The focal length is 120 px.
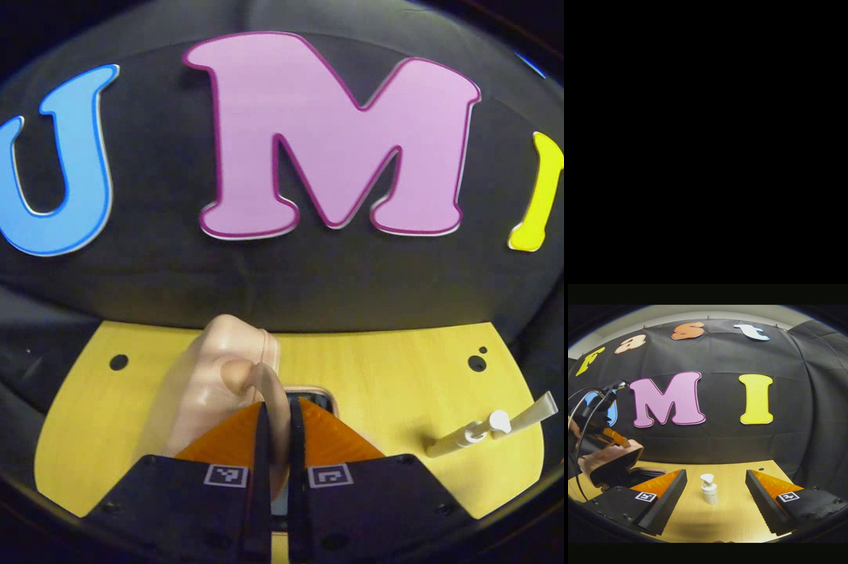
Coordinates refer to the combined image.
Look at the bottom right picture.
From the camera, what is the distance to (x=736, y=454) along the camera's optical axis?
1.887 feet

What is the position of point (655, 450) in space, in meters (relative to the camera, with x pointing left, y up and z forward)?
(0.297, -0.164, 0.594)

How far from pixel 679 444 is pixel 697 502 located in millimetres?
336

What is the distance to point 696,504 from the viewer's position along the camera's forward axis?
30.8 centimetres

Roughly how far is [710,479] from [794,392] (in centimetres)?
60.8

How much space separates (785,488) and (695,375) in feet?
1.696

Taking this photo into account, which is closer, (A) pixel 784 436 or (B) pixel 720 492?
(B) pixel 720 492

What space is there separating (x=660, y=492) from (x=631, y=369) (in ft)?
2.288

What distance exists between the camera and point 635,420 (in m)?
0.540

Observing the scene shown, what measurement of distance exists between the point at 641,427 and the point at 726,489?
534 millimetres

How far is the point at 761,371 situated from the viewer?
45.2 cm

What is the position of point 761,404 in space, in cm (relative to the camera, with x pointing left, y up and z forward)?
(-24.1, 10.5, 49.5)

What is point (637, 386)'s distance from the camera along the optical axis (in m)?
0.483

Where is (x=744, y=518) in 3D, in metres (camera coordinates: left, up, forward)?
(-0.104, -0.315, 0.218)

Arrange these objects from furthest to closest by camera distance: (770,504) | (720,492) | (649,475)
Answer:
(649,475)
(720,492)
(770,504)

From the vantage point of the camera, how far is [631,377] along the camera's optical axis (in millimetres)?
477

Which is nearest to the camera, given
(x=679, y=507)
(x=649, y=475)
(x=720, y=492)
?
(x=679, y=507)

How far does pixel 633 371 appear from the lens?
1.534 ft

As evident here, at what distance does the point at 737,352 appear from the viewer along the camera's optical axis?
431 millimetres

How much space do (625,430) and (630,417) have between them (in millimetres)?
105

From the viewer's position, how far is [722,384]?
47.8 centimetres

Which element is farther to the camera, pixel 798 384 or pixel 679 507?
pixel 798 384

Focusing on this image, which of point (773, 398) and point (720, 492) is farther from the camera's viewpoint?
point (773, 398)
